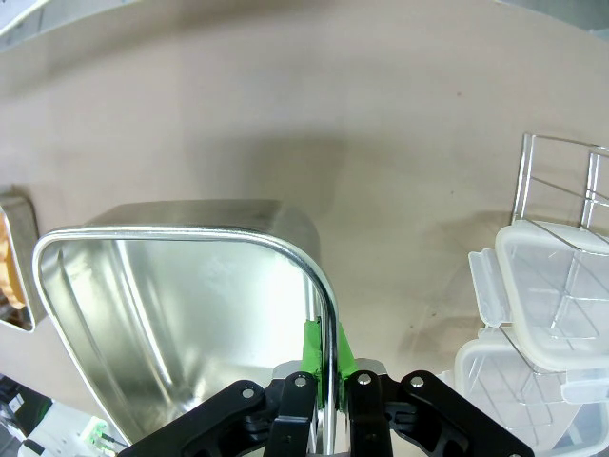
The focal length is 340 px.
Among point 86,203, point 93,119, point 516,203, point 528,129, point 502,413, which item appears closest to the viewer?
point 528,129

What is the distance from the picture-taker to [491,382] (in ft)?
1.122

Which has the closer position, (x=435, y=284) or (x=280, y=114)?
(x=280, y=114)

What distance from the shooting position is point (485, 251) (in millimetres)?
231

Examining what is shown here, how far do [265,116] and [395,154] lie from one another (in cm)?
11.6

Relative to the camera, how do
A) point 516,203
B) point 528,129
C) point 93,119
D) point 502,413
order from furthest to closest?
point 502,413
point 93,119
point 516,203
point 528,129

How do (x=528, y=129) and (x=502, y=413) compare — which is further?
(x=502, y=413)

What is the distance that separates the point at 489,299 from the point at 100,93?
1.278 feet

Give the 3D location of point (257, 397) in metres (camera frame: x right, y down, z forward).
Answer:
(-0.013, 0.046, 0.091)

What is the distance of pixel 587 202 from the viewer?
262mm

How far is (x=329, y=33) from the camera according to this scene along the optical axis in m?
0.253

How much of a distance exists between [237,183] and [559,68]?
32.6 cm

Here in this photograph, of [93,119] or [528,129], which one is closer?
[528,129]

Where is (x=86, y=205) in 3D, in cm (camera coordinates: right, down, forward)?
(-24.4, -3.5, 33.2)

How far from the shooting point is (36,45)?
277 mm

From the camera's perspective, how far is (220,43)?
0.870 ft

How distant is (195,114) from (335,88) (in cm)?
12.7

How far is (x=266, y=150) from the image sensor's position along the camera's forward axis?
292 mm

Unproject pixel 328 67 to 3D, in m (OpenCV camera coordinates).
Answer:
(0.021, -0.141, 0.263)

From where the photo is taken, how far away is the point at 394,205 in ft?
0.960

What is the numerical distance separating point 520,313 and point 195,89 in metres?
0.312

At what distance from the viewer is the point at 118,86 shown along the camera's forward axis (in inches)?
11.26

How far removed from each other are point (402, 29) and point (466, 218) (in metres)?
0.175
